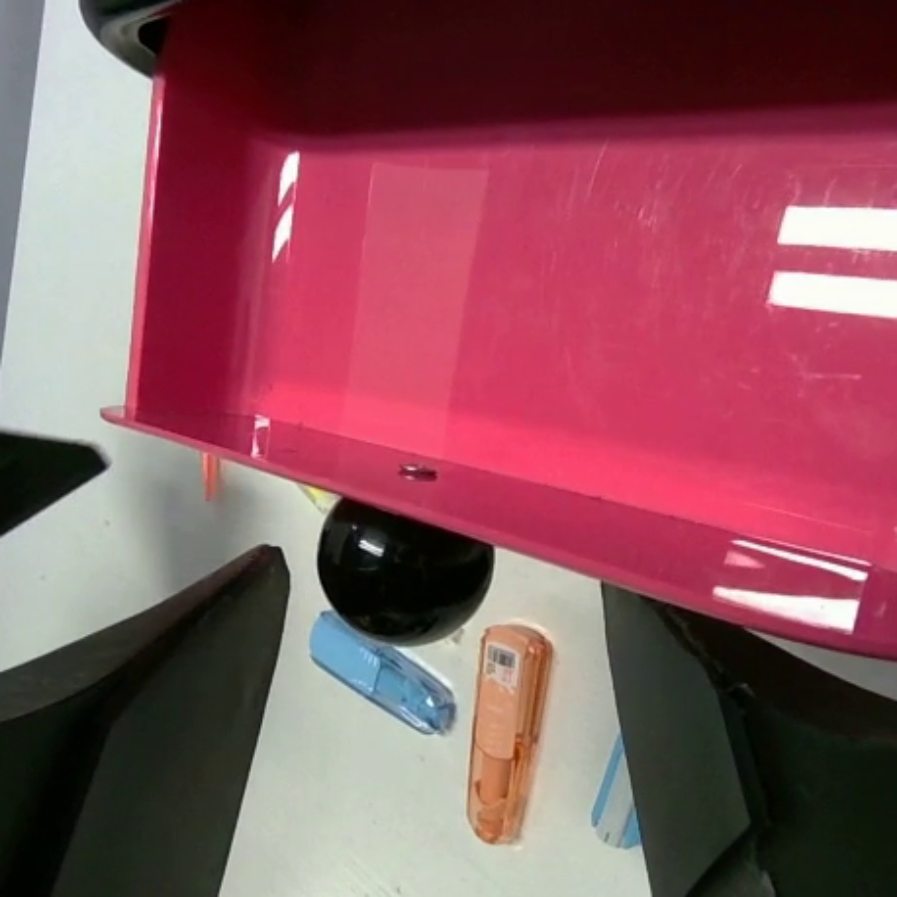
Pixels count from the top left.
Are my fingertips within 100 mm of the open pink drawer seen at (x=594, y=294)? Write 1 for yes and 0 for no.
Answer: 1
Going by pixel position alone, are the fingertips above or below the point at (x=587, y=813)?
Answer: above
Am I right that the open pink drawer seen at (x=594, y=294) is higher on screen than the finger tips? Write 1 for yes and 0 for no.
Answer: 1
